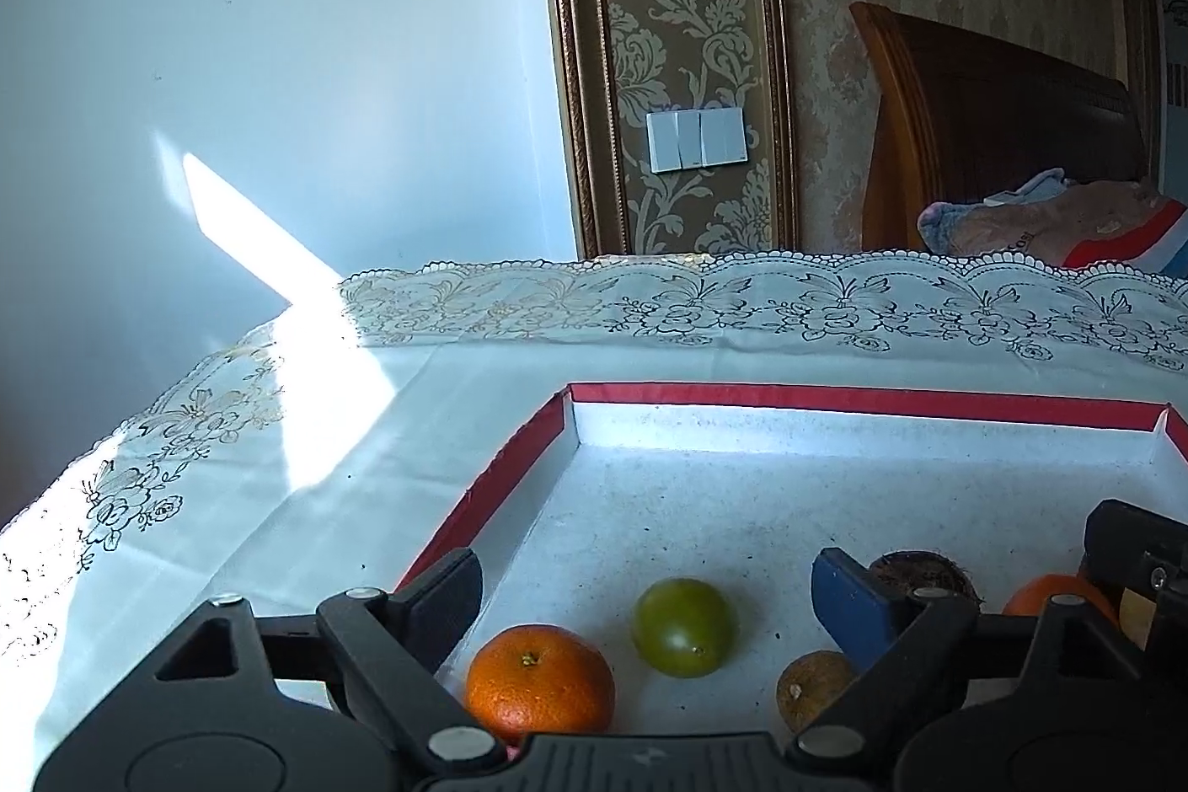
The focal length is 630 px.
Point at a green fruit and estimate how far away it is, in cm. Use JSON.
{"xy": [680, 619], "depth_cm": 18.1}
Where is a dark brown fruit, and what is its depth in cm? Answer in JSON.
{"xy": [811, 684], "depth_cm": 15.8}
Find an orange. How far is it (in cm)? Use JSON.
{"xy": [535, 676], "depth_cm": 15.8}
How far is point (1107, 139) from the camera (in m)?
1.579
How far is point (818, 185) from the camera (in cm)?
111.0
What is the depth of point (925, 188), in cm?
106.1
